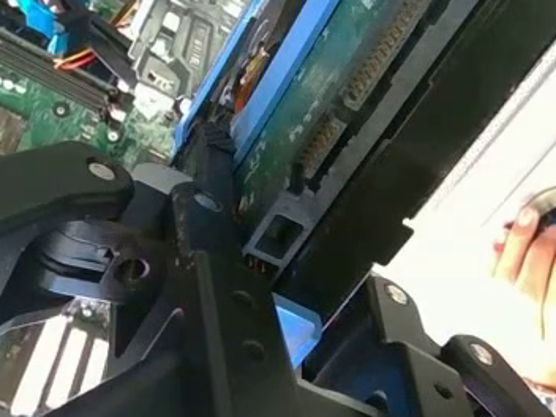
- distance pixel (155,182) to the disk at (384,24) (inches): 2
- pixel (232,359) depth estimate (inches): 3
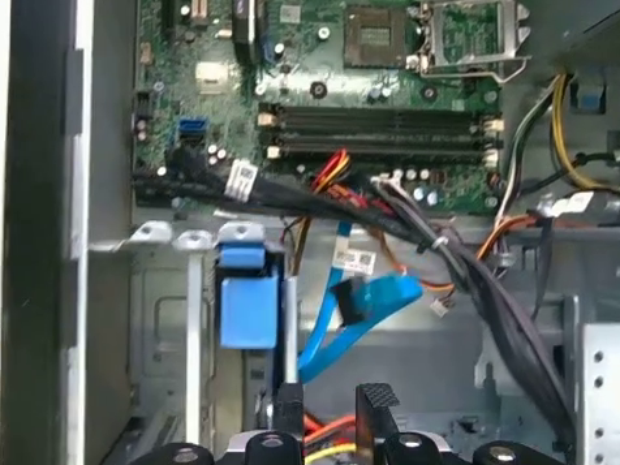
- distance pixel (524,254) to the green motherboard at (380,21) (inches): 7
- pixel (439,35) depth estimate (inches): 13
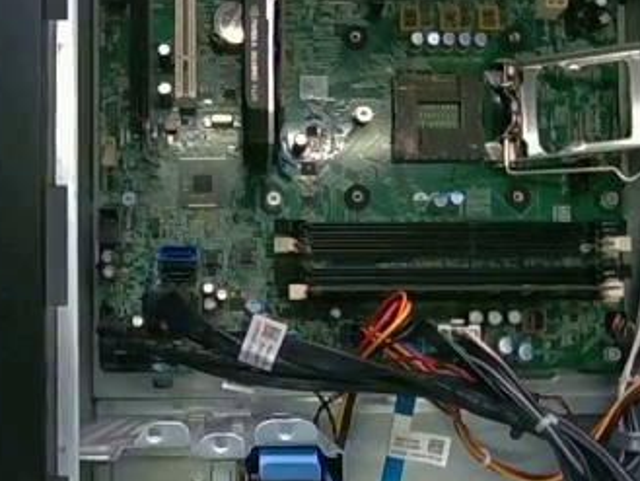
- distance pixel (345,162) to pixel (602,458) (inches): 7
- pixel (537,456) depth estimate (inches): 14
